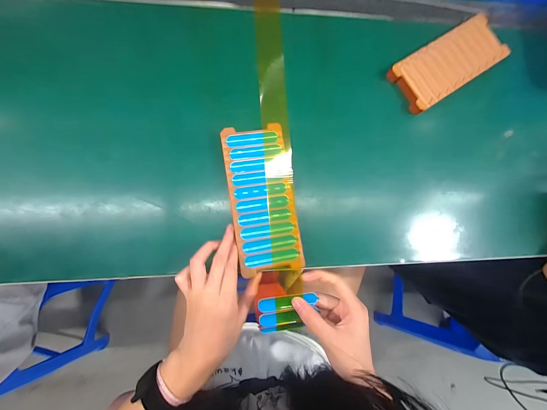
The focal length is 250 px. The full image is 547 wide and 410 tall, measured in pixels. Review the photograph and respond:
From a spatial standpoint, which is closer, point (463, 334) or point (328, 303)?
point (328, 303)

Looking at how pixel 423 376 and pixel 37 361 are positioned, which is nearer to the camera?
pixel 37 361

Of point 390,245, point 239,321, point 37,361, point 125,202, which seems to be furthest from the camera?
point 37,361

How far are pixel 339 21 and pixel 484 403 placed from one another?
1375 mm

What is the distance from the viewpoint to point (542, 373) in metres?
0.529

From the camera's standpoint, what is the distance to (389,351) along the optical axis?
1201 millimetres

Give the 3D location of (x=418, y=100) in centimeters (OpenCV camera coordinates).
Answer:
(19.4, -13.9, 33.9)

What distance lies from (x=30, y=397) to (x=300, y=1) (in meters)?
1.293

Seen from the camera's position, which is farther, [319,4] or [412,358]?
[412,358]

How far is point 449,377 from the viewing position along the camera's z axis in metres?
1.040

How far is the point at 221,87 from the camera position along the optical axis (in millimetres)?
329

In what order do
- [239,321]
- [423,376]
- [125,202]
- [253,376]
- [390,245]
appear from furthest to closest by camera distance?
1. [423,376]
2. [253,376]
3. [390,245]
4. [125,202]
5. [239,321]

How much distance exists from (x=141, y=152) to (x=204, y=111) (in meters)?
0.094

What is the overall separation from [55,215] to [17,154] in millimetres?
81

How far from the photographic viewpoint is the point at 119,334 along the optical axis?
2.896 feet

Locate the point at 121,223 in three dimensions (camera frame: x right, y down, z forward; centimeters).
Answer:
(-17.3, 2.2, 27.8)

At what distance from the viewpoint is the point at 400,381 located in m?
1.156

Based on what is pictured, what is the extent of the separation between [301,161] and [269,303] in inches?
6.77

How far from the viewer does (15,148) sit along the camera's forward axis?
272 millimetres

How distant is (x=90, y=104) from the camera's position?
0.291 metres

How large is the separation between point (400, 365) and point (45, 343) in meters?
1.407

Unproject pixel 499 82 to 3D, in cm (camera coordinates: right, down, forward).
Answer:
(33.4, -18.1, 37.6)

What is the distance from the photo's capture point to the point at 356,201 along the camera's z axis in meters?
0.326
